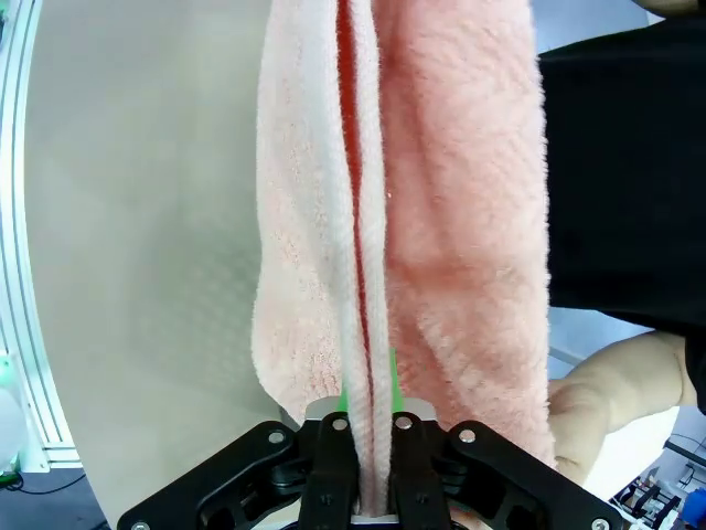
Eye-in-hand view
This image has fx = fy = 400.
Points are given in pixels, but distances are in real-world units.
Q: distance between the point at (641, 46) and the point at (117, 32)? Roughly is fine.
approx 62 cm
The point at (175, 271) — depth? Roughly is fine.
Somewhere near 46 cm.
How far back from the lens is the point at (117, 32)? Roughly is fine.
Somewhere near 38 cm.
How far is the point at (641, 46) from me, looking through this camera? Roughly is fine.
30 cm from the camera.
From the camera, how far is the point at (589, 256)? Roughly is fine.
Roughly 41 cm.
